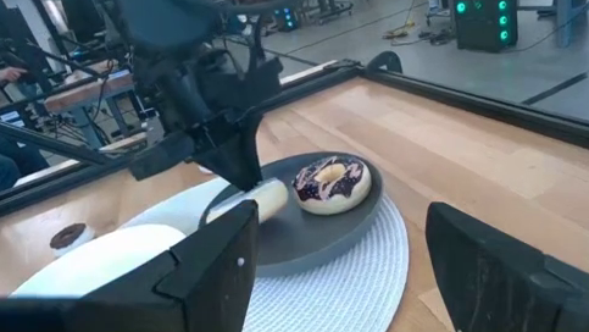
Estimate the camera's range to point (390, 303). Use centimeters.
27.3 centimeters
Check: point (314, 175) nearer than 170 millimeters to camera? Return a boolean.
false
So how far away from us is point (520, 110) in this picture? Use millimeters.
457 millimeters
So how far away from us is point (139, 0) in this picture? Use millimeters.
271 millimeters
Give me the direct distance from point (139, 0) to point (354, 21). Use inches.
169.1 inches
